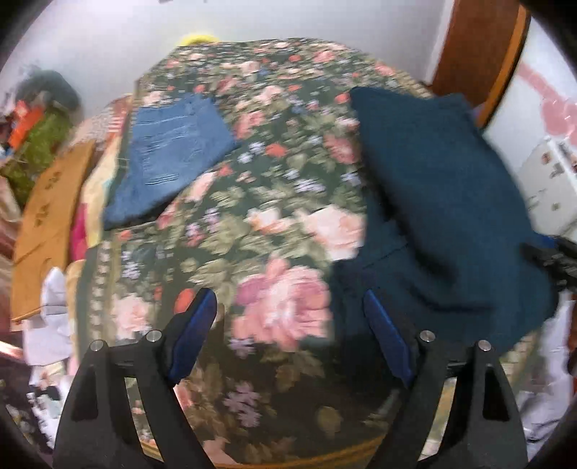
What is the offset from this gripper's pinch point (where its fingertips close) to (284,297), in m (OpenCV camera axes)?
(-0.002, 0.004, 0.000)

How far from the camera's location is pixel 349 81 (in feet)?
1.170

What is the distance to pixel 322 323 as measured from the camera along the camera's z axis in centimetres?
12.0

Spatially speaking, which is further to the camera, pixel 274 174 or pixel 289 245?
pixel 274 174

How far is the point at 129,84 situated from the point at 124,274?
4.683ft

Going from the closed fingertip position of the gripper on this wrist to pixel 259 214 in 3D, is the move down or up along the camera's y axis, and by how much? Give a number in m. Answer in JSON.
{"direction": "up", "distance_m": 0.051}

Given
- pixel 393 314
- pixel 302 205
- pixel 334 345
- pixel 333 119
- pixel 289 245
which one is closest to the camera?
pixel 393 314

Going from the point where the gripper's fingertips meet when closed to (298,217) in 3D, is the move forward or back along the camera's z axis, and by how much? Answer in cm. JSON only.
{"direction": "forward", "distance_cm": 4.7}

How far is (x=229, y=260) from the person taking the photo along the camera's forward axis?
156 millimetres

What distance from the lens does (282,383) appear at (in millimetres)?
102

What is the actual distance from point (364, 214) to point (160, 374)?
181 mm

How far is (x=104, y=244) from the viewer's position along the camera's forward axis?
0.237m

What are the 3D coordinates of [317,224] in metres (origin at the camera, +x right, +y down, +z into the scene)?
(0.022, -0.007, 0.173)

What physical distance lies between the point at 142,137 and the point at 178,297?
359 millimetres

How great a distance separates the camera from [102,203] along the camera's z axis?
0.265 metres

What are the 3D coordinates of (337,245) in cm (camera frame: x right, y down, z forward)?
(3.5, 0.8, 15.9)

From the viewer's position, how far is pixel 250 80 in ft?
1.424

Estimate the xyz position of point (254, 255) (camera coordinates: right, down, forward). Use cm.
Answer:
(-2.4, 1.5, 15.4)

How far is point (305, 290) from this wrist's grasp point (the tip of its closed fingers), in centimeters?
1.1

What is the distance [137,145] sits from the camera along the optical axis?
0.328 metres

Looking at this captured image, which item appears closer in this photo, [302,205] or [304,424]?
[304,424]

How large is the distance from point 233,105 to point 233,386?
414 millimetres

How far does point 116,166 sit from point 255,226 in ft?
1.243

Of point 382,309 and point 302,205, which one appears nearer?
point 382,309

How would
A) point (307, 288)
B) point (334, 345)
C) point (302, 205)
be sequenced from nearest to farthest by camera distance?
point (334, 345), point (307, 288), point (302, 205)

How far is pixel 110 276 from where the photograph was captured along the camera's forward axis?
21.4cm
